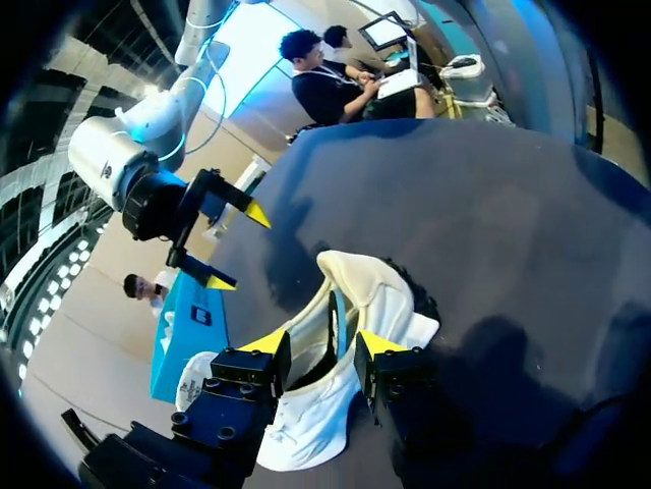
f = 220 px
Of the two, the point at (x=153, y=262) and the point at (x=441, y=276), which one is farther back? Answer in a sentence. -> The point at (x=153, y=262), it's more distant.
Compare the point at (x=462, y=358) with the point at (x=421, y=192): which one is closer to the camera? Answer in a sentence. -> The point at (x=462, y=358) is in front.
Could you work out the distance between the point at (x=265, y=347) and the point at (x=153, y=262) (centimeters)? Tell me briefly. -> Approximately 264.1 cm.
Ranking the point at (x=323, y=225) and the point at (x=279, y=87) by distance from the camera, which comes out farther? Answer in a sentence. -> The point at (x=279, y=87) is further.
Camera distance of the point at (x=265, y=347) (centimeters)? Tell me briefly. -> Approximately 9.2 cm.
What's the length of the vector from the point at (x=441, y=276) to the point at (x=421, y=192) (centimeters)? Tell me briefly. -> Approximately 13.0 cm.
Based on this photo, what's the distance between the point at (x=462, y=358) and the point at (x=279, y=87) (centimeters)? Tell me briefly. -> Best guess: 209.6 cm.
